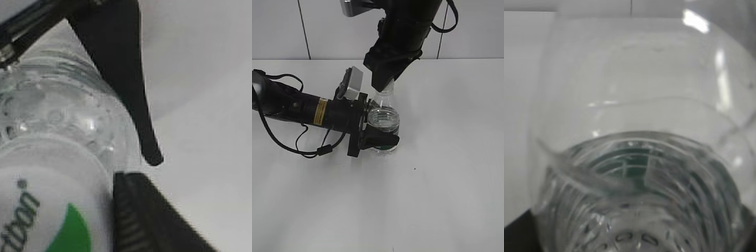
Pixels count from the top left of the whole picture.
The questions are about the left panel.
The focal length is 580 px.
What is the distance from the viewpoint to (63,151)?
0.369 feet

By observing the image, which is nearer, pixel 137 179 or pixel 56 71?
pixel 137 179

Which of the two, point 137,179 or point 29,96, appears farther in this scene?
point 29,96

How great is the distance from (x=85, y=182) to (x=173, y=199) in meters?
0.19

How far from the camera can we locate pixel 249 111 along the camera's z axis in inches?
11.22

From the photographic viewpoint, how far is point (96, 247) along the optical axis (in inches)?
4.26

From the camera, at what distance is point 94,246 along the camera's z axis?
0.11 m

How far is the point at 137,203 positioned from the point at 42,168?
0.059 feet

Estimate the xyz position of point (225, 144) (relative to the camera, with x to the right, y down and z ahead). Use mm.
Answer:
(47, 8, 287)

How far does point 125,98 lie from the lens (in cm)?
20.9

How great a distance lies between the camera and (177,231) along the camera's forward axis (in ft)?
0.32

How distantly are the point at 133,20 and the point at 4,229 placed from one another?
0.348ft

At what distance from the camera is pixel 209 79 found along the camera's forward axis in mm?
281

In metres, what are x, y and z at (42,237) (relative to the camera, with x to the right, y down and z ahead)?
(-0.015, 0.021, 0.107)

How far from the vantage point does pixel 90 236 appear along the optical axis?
0.352ft

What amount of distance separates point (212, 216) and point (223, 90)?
0.06 meters

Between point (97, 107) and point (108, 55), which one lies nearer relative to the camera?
point (97, 107)
